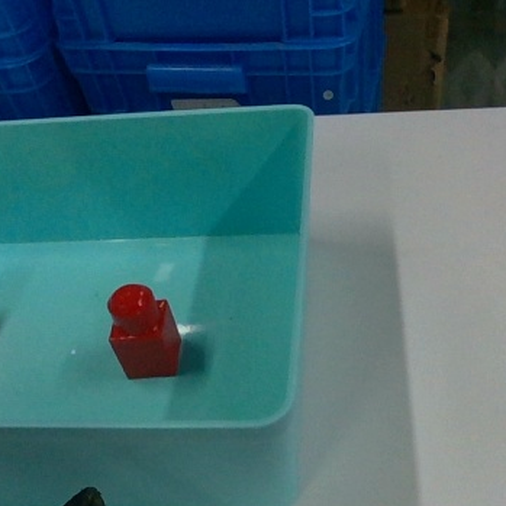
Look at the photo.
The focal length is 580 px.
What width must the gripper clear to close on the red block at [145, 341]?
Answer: 1.5 in
